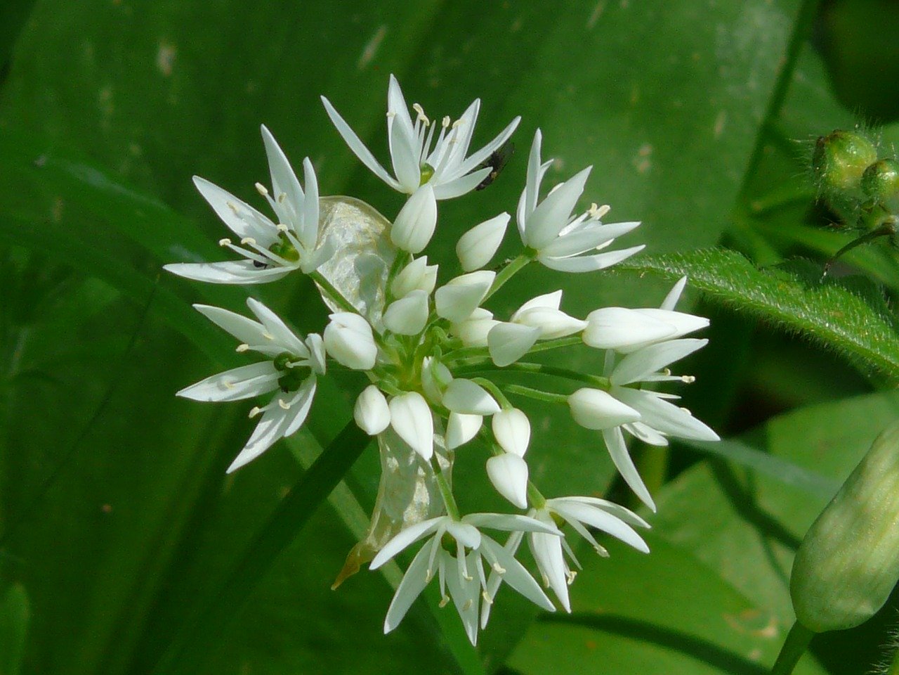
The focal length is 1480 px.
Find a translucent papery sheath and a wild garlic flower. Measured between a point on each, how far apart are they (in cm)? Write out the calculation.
Translucent papery sheath: pixel (366, 297), depth ≈ 10.5 cm
Wild garlic flower: pixel (450, 356), depth ≈ 10.1 cm
Gap in the image plane ≈ 0.7 cm
Depth gap = 10.5 − 10.1 = 0.4 cm
Total distance = √(gap in the image plane² + depth gap²) = √(0.7² + 0.4²) = 0.8 cm
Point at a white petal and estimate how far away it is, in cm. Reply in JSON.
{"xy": [227, 272], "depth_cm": 10.4}
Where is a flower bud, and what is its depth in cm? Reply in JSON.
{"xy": [600, 410], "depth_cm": 10.0}
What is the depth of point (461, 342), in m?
0.101
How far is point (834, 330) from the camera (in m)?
0.121
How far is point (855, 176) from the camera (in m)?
0.125
